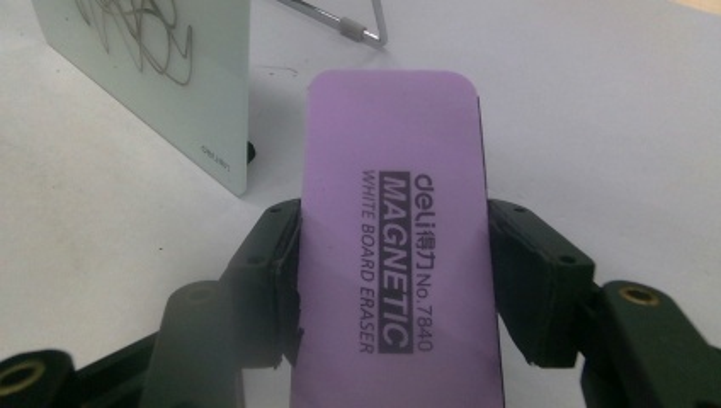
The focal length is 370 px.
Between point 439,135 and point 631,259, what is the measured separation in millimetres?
132

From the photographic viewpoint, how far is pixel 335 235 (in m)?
0.08

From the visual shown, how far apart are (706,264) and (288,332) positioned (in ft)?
0.61

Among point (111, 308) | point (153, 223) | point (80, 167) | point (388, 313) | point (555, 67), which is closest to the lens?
point (388, 313)

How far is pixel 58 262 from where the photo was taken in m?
0.17

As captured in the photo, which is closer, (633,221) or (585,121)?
(633,221)

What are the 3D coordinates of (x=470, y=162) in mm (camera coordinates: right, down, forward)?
(26, -10, 86)

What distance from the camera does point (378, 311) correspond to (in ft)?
0.25

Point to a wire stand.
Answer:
(344,26)

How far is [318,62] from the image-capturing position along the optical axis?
23.8 cm

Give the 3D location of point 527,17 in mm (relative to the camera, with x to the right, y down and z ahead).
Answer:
(116, -129, 254)

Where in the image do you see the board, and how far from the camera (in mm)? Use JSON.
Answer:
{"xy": [170, 94], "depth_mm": 182}

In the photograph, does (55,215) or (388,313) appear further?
(55,215)

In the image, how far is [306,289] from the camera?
80 mm

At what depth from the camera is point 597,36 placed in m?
0.24

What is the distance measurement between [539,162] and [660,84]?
0.10m

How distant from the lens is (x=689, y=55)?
22.8 centimetres

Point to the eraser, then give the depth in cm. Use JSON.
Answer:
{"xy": [395, 211], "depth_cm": 8.3}

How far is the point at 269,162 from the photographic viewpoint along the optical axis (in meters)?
0.20
